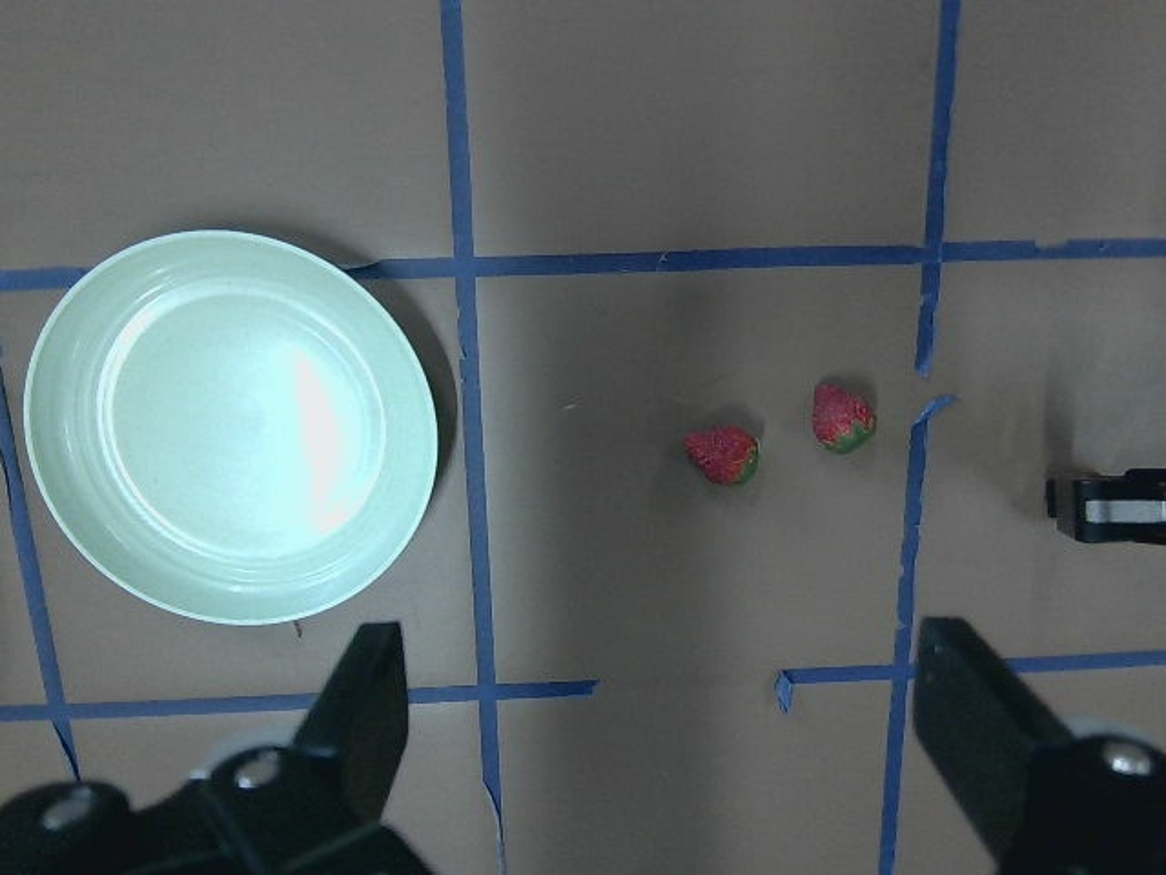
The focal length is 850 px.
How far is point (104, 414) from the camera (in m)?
0.425
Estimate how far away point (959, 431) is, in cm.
46.1
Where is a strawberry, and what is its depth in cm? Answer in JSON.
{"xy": [722, 451], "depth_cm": 42.9}
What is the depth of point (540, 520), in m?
0.460
